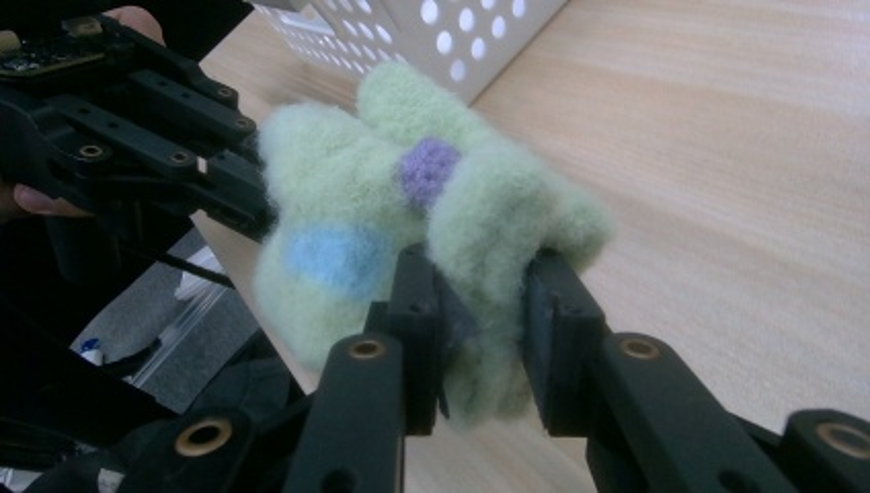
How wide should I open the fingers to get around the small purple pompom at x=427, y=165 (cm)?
I'd say 1.0 centimetres.

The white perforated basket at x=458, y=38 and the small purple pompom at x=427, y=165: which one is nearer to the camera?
It looks like the small purple pompom is nearer.

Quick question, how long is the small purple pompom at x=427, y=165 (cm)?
Looks like 1.5 centimetres.

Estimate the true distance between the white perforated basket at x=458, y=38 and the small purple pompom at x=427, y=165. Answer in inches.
Roughly 5.2 inches.

